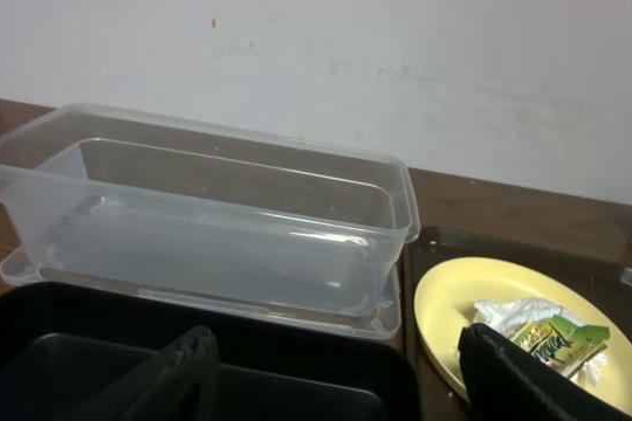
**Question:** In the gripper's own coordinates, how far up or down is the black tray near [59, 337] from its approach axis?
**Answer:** 12.3 cm down

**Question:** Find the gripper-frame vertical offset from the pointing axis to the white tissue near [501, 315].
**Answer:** 15.3 cm down

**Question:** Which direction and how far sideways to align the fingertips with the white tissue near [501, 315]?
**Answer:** 14.3 cm to the right

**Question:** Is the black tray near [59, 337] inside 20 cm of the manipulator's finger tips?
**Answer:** no

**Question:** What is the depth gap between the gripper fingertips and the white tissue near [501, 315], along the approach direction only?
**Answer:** 18.4 cm

